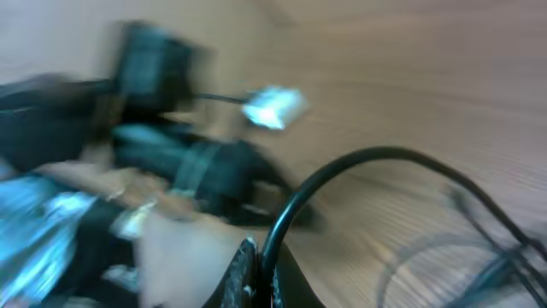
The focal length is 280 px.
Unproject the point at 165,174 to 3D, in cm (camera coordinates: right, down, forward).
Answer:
(-8.6, 1.8, 22.7)

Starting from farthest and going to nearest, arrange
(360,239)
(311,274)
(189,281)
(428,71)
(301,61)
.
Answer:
(301,61), (189,281), (428,71), (311,274), (360,239)

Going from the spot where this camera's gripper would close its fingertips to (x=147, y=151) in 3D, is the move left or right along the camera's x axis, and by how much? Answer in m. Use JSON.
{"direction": "left", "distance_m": 0.101}

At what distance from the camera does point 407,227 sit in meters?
0.297

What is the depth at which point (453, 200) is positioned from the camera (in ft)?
0.916

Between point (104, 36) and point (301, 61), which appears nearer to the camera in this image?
point (301, 61)

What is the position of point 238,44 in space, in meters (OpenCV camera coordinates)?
(-0.107, -0.350, 0.899)

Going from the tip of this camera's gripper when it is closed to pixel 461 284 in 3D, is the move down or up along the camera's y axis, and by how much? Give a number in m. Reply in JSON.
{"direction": "down", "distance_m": 0.081}

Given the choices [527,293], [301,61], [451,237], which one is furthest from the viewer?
[301,61]

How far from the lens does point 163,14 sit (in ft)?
2.550

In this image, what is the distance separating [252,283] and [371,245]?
283 mm

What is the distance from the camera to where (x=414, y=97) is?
373 mm

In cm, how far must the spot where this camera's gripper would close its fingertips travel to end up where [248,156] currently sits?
14.1

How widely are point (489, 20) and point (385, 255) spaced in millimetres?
326

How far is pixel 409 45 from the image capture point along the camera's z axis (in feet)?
1.400

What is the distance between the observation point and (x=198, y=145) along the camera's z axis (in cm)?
23.4

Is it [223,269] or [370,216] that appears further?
[223,269]

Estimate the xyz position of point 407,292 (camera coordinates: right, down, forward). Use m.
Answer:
(0.133, 0.136, 0.268)

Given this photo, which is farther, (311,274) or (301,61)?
(301,61)

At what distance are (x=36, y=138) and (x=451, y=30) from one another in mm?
489

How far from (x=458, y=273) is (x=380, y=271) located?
0.235 ft

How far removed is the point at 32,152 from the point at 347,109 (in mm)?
397

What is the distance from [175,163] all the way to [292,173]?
0.878 feet

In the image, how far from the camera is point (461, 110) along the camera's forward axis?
0.319 metres

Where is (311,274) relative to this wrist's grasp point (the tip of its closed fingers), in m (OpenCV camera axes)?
(0.051, 0.118, 0.254)

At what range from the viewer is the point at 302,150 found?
476 millimetres

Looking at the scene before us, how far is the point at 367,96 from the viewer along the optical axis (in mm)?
434
